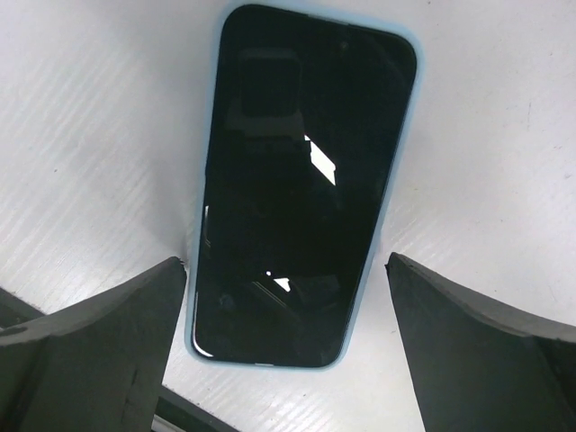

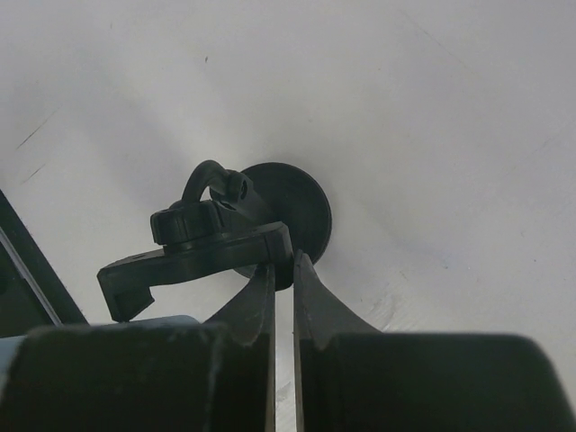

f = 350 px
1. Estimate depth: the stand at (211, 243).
13.6 cm
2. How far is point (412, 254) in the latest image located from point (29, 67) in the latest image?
47.6 cm
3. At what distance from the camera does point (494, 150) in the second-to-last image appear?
14.9 cm
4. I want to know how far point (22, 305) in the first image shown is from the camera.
15.2 cm
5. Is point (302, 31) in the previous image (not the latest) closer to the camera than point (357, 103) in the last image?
yep
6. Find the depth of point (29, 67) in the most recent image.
41.0 cm
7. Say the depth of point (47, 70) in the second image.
40.5 cm
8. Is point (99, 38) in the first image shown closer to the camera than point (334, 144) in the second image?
yep
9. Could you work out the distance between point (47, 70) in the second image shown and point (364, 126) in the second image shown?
37.1 cm
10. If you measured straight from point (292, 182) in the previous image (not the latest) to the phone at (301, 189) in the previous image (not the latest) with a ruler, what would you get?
0.5 cm
